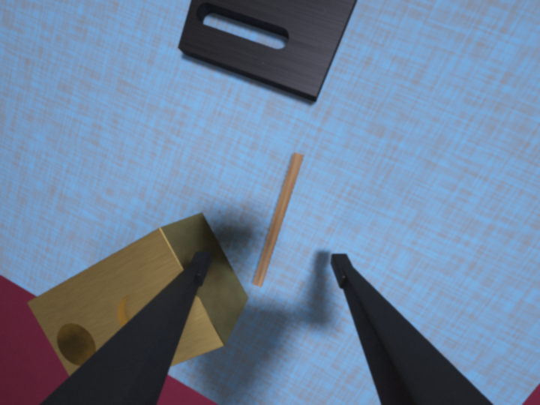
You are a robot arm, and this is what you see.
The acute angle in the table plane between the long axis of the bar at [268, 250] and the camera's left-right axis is 73°.
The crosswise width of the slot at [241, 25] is 15 millimetres.
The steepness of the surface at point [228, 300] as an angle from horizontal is 90°.
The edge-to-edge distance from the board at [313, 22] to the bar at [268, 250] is 41 millimetres.
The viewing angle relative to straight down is 12°.
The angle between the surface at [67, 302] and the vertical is 90°.
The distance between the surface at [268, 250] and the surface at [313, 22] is 174 millimetres.
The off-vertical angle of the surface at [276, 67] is 90°.
